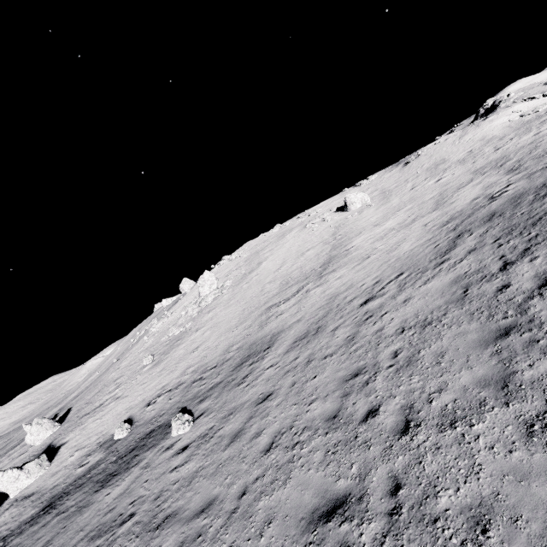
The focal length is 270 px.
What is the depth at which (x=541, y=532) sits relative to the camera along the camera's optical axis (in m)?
3.55

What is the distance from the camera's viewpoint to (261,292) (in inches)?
1110

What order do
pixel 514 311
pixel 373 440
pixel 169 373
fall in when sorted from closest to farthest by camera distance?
pixel 373 440 < pixel 514 311 < pixel 169 373

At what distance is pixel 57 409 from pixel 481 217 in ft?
211

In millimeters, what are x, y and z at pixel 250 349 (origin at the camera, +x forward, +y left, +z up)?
(17469, 1447, -4886)

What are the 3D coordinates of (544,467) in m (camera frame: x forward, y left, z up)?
(4.11, -4.07, -2.92)

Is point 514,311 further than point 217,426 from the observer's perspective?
No

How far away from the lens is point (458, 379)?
6.46 meters

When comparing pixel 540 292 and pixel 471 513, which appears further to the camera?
pixel 540 292

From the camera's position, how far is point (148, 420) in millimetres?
16578

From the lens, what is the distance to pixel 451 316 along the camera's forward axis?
8.74 meters

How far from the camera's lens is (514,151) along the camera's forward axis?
2303 cm

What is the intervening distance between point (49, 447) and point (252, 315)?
21.3 meters

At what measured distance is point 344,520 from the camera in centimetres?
510

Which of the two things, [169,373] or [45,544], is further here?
[169,373]

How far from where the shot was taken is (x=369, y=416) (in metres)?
7.02

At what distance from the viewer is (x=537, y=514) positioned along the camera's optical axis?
3.72m

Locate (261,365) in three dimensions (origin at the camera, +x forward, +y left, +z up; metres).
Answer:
(14.35, 0.65, -4.82)

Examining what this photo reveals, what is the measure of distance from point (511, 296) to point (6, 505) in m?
29.1

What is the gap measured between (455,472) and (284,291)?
20.4 m

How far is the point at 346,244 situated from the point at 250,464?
21982 mm

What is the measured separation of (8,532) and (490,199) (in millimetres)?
31626

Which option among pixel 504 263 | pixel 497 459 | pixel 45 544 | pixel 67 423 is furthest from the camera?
pixel 67 423
